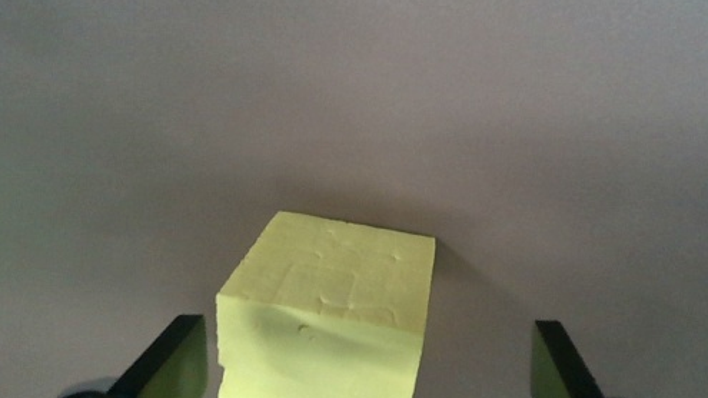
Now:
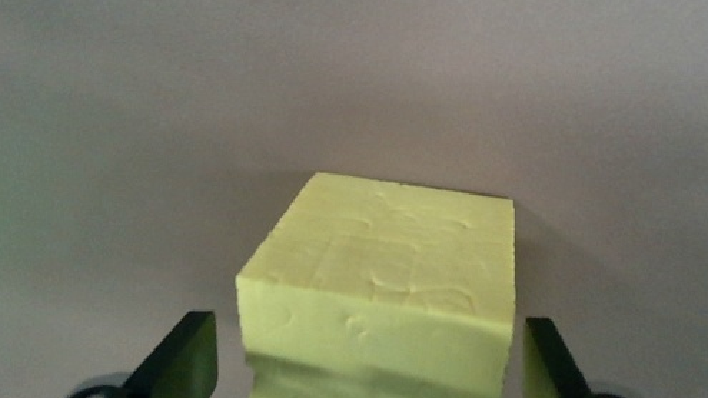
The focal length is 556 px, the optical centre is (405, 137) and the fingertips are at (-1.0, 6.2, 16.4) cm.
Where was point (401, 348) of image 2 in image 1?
[340, 352]
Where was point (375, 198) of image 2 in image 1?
[326, 234]
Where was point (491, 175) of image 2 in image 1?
[418, 217]
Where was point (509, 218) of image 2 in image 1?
[431, 253]
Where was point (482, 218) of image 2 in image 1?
[409, 252]
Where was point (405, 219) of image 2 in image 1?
[348, 252]
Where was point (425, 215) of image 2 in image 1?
[364, 249]
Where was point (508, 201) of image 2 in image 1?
[431, 239]
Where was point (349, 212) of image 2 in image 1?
[305, 245]
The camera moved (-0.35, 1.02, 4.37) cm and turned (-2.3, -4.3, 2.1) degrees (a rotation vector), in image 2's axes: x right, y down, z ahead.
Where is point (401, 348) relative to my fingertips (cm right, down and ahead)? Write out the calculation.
In image 1: (340, 352)
Lens distortion: small
With the camera's turn undone = (340, 352) rotated by (2.3, 4.3, -2.1) degrees = (390, 327)
Disparity in y = 327 - 348 = -21 px
Pixels from centre = 327 - 137 = 190 px
Depth = (focal length * move down - pixels from centre * move ahead) / disparity = (556 * 1.02 - 190 * 4.37) / (-21) = (567.12 - 830.3) / (-21) = -263.18 / (-21) = 12.5 cm
Right of the camera = (x - centre x) * depth / focal length = (401 - 405) * 12.5 / 556 = -0.1 cm
Down from the camera = (y - centre y) * depth / focal length = (348 - 137) * 12.5 / 556 = 4.7 cm
Offset = (right, down, depth) - fingertips = (-0.1, 4.7, 12.5) - (-1.0, 6.2, 16.4) = (0.9, -1.5, -3.9) cm
Is that point where the fingertips would close? maybe
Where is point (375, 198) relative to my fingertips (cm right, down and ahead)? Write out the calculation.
In image 1: (326, 234)
Lens distortion: small
With the camera's turn undone = (326, 234) rotated by (2.3, 4.3, -2.1) degrees = (372, 213)
Disparity in y = 213 - 198 = 15 px
Pixels from centre = 213 - 137 = 76 px
Depth = (focal length * move down - pixels from centre * move ahead) / disparity = (556 * 1.02 - 76 * 4.37) / 15 = (567.12 - 332.12) / 15 = 235 / 15 = 15.7 cm
Right of the camera = (x - centre x) * depth / focal length = (375 - 405) * 15.7 / 556 = -0.8 cm
Down from the camera = (y - centre y) * depth / focal length = (198 - 137) * 15.7 / 556 = 1.7 cm
Offset = (right, down, depth) - fingertips = (-0.8, 1.7, 15.7) - (-1.0, 6.2, 16.4) = (0.2, -4.5, -0.7) cm
Is that point where the fingertips would close? no
